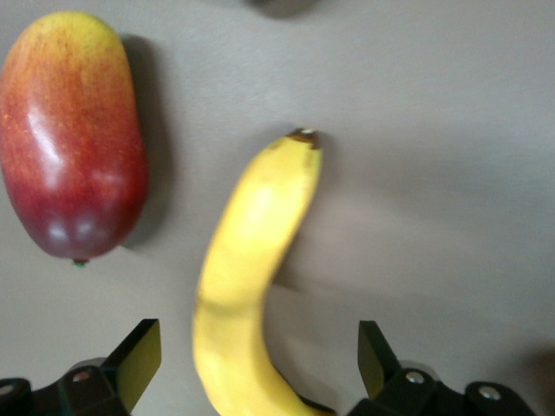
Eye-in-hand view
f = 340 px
Give the 3D distance separating the spot at column 448, row 225 and the red-yellow mango located at column 74, row 139. No need to be exact.
Answer:
Best guess: 186 mm.
what is distance between the spot at column 270, row 324 and the spot at column 394, row 22
No need to be exact.
Answer:
Straight line: 181 mm.
The spot at column 355, row 157 from the spot at column 501, row 184, distance? No need to be exact.
Answer:
Around 73 mm, point to point.
